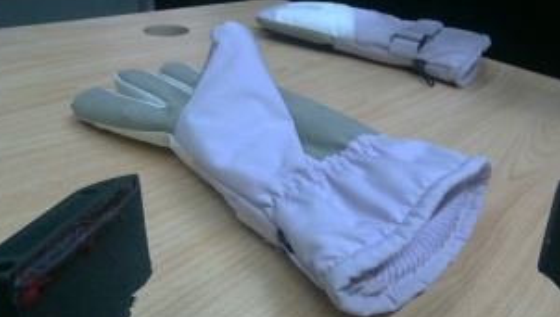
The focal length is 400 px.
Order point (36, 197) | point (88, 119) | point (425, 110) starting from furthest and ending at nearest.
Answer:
point (425, 110) → point (88, 119) → point (36, 197)

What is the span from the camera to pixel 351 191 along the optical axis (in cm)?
16.9

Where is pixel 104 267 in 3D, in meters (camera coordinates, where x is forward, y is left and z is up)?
(0.076, 0.032, -0.020)

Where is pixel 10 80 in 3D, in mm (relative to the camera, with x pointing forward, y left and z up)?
(326, 207, 60)

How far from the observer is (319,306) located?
0.155 metres

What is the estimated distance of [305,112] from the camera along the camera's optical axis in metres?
0.235

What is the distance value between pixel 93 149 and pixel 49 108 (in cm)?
7.0

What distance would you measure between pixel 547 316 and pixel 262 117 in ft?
0.516

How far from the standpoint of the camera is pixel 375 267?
0.481 feet

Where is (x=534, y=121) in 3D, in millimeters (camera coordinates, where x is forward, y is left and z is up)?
(313, -207, 30)

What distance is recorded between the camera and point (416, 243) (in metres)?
0.163

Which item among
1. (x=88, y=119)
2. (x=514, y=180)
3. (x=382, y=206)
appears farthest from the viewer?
(x=88, y=119)

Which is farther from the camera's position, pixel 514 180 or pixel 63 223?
pixel 514 180

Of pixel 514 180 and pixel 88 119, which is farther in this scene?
pixel 88 119

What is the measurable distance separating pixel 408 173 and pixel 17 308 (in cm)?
15.0

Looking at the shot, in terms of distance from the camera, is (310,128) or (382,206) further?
(310,128)

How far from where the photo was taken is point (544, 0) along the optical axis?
438mm

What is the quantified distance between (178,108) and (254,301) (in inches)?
5.11

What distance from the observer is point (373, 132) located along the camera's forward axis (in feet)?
0.737

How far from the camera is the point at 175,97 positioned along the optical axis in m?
0.256

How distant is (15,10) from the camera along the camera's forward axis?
1066 mm

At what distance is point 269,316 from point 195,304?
0.095 feet

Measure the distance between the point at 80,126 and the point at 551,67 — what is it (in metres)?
0.483
